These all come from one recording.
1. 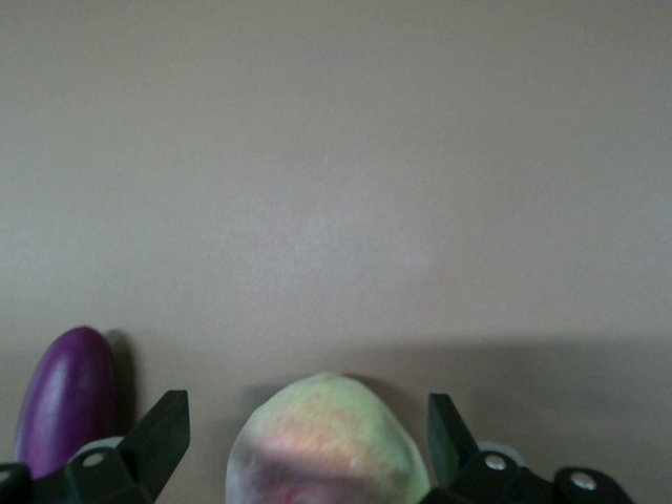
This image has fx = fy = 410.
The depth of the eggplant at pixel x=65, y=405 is 175 millimetres.
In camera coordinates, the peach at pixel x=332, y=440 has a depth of 134 millimetres.
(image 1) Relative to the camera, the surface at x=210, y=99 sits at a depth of 225 millimetres.
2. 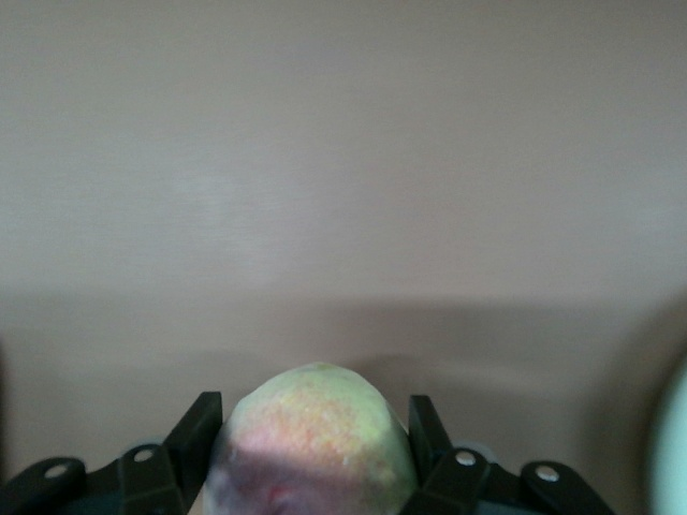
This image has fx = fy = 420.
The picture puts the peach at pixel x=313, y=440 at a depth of 119 millimetres.
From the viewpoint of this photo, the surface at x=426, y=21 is 233 millimetres away.
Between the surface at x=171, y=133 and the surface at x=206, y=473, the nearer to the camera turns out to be the surface at x=206, y=473.
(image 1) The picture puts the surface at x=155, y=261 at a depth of 218 millimetres.
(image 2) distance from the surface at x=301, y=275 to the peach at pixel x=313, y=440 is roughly 122 millimetres
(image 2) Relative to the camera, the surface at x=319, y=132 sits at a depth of 233 millimetres.
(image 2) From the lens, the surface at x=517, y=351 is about 227 millimetres away.
